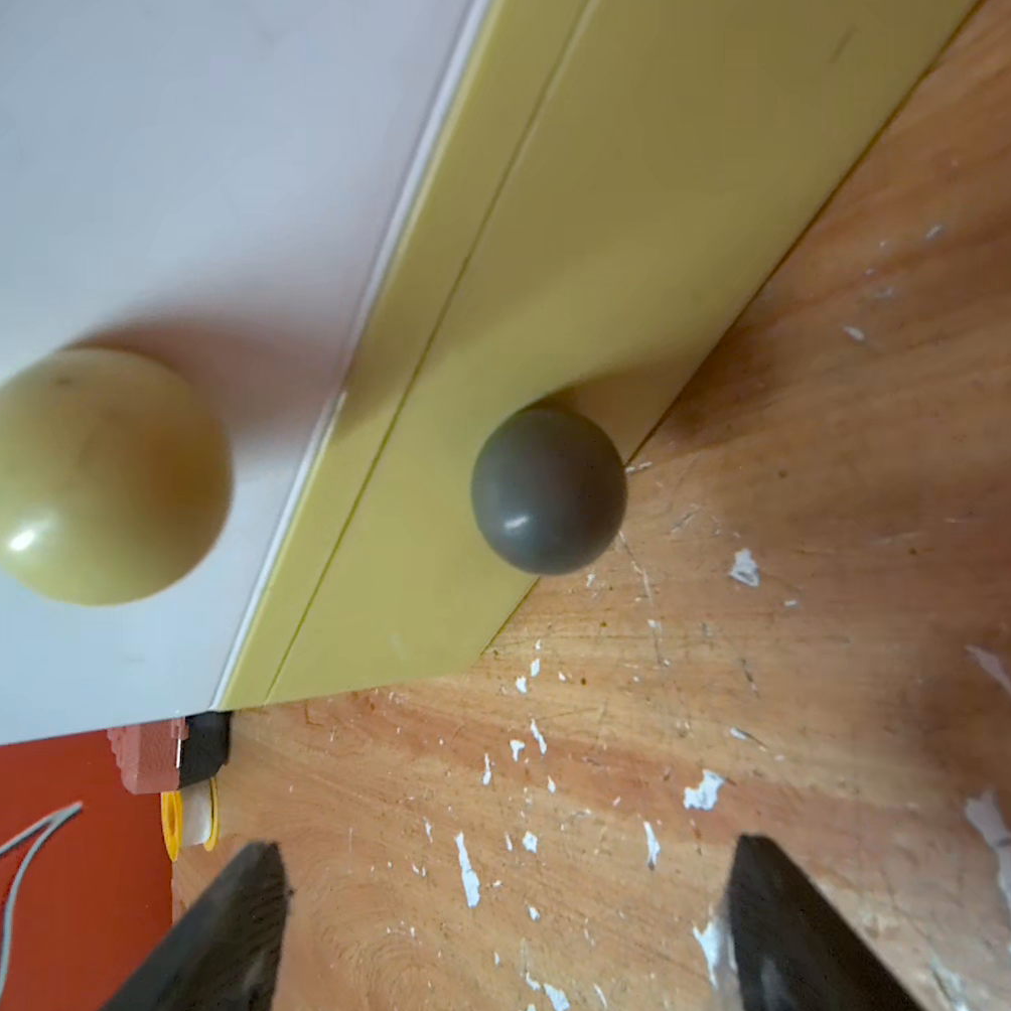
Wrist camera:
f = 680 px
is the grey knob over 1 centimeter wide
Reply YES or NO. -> YES
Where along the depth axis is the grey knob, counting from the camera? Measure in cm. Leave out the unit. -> 11.6
